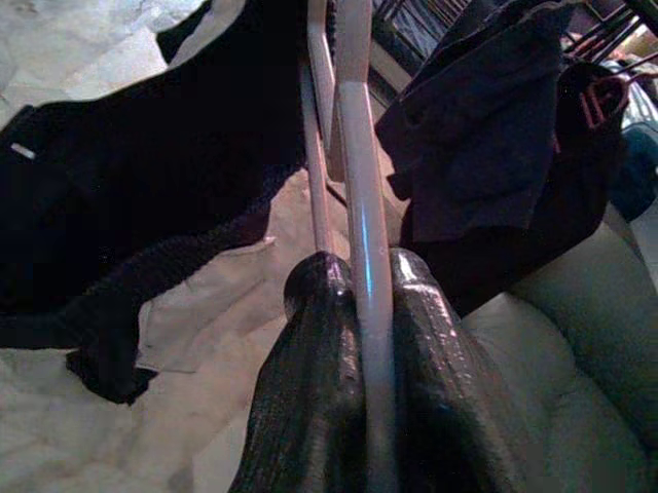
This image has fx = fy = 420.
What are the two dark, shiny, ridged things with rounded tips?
Gripper fingers

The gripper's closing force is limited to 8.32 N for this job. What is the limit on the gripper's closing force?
The closing force is limited to 8.32 N.

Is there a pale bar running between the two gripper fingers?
Yes, a pale bar runs between the two fingers.

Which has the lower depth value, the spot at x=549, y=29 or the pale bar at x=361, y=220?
pale bar at x=361, y=220

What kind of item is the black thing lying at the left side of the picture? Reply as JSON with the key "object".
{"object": "black cloth or garment"}

